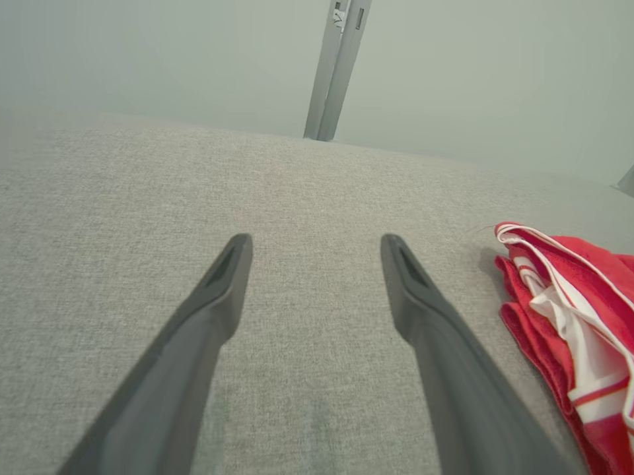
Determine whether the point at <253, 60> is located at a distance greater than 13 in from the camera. Yes.
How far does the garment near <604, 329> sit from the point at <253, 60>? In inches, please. I get 24.5 in.
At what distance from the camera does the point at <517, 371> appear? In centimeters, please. Its depth is about 19.8 cm.
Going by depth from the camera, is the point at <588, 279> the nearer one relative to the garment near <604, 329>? No.
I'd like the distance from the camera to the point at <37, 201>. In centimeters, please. The depth is 21.1 cm.
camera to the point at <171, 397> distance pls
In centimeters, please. Maybe 6.0 cm.
